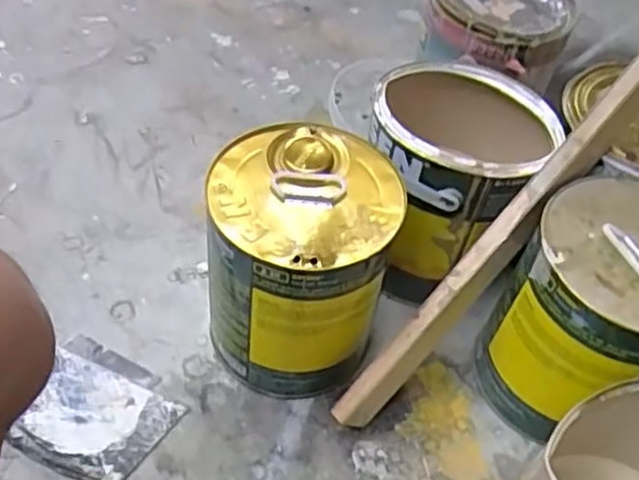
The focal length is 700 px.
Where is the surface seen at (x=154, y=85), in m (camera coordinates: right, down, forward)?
(-0.232, -0.216, 0.983)

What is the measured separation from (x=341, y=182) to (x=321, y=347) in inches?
5.74

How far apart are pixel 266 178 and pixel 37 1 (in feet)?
2.305

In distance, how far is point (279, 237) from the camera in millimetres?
550

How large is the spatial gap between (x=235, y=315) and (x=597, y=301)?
0.292 m

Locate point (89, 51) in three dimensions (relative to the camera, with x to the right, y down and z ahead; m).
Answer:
(-0.329, -0.269, 0.999)

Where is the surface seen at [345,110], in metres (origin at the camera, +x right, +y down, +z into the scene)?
(0.035, -0.177, 0.962)

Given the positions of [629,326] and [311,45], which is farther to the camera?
[311,45]

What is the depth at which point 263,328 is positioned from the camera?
23.40 inches

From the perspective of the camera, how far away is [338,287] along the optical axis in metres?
0.550

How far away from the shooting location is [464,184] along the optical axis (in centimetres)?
62.4

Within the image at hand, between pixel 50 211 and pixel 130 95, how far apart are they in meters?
0.240

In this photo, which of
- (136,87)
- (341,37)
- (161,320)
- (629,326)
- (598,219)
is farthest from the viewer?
(341,37)

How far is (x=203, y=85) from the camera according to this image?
973 millimetres

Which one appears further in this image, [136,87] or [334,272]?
[136,87]

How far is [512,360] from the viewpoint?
0.648 meters

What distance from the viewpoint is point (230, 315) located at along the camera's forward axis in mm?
618

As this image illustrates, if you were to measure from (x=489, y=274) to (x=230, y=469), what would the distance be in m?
0.291

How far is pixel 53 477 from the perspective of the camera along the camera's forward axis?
610mm

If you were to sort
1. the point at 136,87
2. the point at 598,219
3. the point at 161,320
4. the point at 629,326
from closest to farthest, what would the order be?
the point at 629,326, the point at 598,219, the point at 161,320, the point at 136,87

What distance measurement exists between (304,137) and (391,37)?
531 mm

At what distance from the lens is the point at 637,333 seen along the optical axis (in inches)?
20.63

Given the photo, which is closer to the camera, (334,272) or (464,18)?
(334,272)
